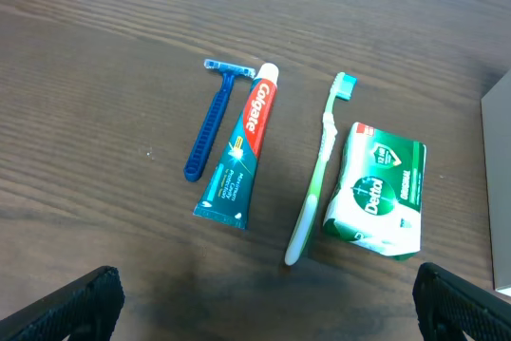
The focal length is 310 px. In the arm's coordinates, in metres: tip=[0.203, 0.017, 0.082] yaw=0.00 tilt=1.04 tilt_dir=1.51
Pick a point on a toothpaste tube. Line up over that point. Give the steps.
Toothpaste tube: pixel (223, 205)
Going straight down, the gripper lands at: (239, 322)
Error right in the picture ≈ -0.014 m
Error up in the picture ≈ 0.069 m
Picture right, in the arm's axes = (cos(yaw), sin(yaw)) = (cos(0.00), sin(0.00)) = (1.000, 0.000)
Picture up, in the arm's axes = (-sin(yaw), cos(yaw)) = (0.000, 1.000)
Move = error right * picture right + error up * picture up = -0.014 * (1.000, 0.000) + 0.069 * (0.000, 1.000) = (-0.014, 0.069) m
Goal = tip + move = (0.203, 0.017) + (-0.014, 0.069) = (0.189, 0.086) m
Distance to move = sqrt((-0.014)^2 + 0.069^2) = 0.070 m
Lined up before the move (within 0.02 m)? 0.070 >= 0.02, so no
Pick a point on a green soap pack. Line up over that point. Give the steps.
Green soap pack: pixel (373, 213)
Going straight down, the gripper lands at: (239, 322)
Error right in the picture ≈ 0.077 m
Error up in the picture ≈ 0.058 m
Picture right, in the arm's axes = (cos(yaw), sin(yaw)) = (cos(0.00), sin(0.00)) = (1.000, 0.000)
Picture up, in the arm's axes = (-sin(yaw), cos(yaw)) = (0.000, 1.000)
Move = error right * picture right + error up * picture up = 0.077 * (1.000, 0.000) + 0.058 * (0.000, 1.000) = (0.077, 0.058) m
Goal = tip + move = (0.203, 0.017) + (0.077, 0.058) = (0.280, 0.075) m
Distance to move = sqrt(0.077^2 + 0.058^2) = 0.096 m
Lined up before the move (within 0.02 m)? 0.096 >= 0.02, so no
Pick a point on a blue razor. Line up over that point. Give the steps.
Blue razor: pixel (232, 70)
Going straight down, the gripper lands at: (239, 322)
Error right in the picture ≈ -0.017 m
Error up in the picture ≈ 0.199 m
Picture right, in the arm's axes = (cos(yaw), sin(yaw)) = (cos(0.00), sin(0.00)) = (1.000, 0.000)
Picture up, in the arm's axes = (-sin(yaw), cos(yaw)) = (0.000, 1.000)
Move = error right * picture right + error up * picture up = -0.017 * (1.000, 0.000) + 0.199 * (0.000, 1.000) = (-0.017, 0.199) m
Goal = tip + move = (0.203, 0.017) + (-0.017, 0.199) = (0.186, 0.216) m
Distance to move = sqrt((-0.017)^2 + 0.199^2) = 0.200 m
Lined up before the move (within 0.02 m)? 0.200 >= 0.02, so no
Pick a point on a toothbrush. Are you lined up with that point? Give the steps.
Toothbrush: pixel (344, 84)
Going straight down, the gripper lands at: (239, 322)
Error right in the picture ≈ 0.084 m
Error up in the picture ≈ 0.195 m
Picture right, in the arm's axes = (cos(yaw), sin(yaw)) = (cos(0.00), sin(0.00)) = (1.000, 0.000)
Picture up, in the arm's axes = (-sin(yaw), cos(yaw)) = (0.000, 1.000)
Move = error right * picture right + error up * picture up = 0.084 * (1.000, 0.000) + 0.195 * (0.000, 1.000) = (0.084, 0.195) m
Goal = tip + move = (0.203, 0.017) + (0.084, 0.195) = (0.287, 0.212) m
Distance to move = sqrt(0.084^2 + 0.195^2) = 0.212 m
Lined up (within 0.02 m)? 0.212 >= 0.02, so no
